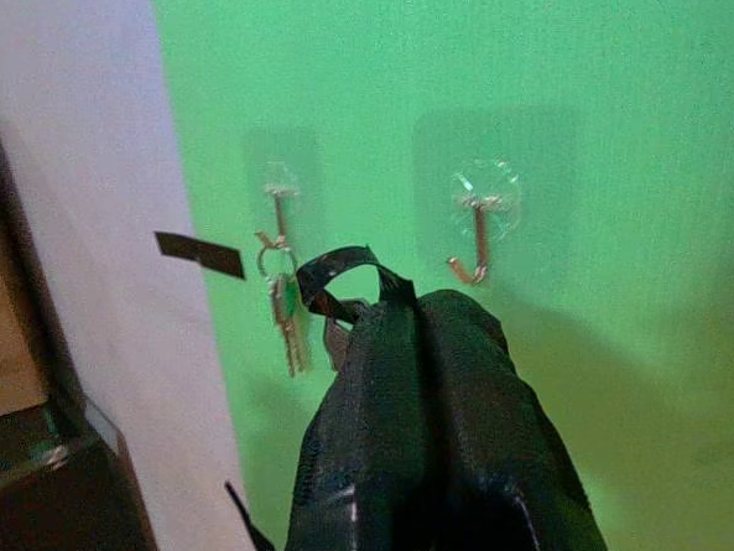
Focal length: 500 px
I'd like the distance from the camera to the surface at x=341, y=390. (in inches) roughly 2.7 inches
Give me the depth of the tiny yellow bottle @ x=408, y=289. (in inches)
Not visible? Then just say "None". None
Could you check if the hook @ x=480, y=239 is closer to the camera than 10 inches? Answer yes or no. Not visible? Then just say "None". yes
